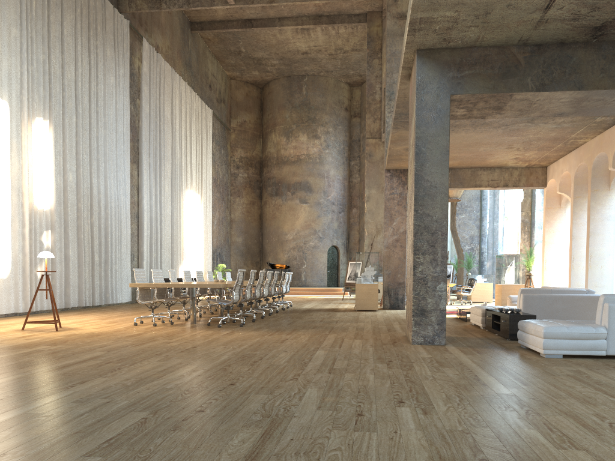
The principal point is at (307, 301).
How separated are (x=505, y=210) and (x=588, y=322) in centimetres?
3724

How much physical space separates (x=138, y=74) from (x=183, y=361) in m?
14.9

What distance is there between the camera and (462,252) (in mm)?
20699

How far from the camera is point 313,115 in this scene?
28.0 meters

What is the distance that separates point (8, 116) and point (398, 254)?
9.74 metres

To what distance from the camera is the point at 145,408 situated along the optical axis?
355 centimetres

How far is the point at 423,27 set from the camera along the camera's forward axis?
6254mm

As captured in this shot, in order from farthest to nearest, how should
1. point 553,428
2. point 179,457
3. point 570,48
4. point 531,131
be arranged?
1. point 531,131
2. point 570,48
3. point 553,428
4. point 179,457

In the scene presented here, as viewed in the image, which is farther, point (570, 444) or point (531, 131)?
point (531, 131)

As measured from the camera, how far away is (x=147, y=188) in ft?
57.9

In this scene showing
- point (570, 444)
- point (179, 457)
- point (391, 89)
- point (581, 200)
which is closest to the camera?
point (179, 457)

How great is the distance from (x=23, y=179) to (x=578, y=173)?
1238 cm

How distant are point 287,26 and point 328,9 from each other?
1801 mm

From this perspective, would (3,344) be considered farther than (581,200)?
No

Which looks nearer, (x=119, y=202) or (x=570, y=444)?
(x=570, y=444)

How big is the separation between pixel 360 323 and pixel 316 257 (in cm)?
1840

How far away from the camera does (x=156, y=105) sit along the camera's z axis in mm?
18329

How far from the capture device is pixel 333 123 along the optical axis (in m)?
28.4

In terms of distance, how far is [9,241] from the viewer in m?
10.9

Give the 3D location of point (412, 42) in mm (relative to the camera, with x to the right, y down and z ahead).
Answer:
(1318, -3266, 6640)

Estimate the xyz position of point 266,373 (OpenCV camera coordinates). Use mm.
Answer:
(-375, 660, 4886)

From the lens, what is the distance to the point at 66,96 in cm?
1286

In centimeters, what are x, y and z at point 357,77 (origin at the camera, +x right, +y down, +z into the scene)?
(268, -1199, 2815)
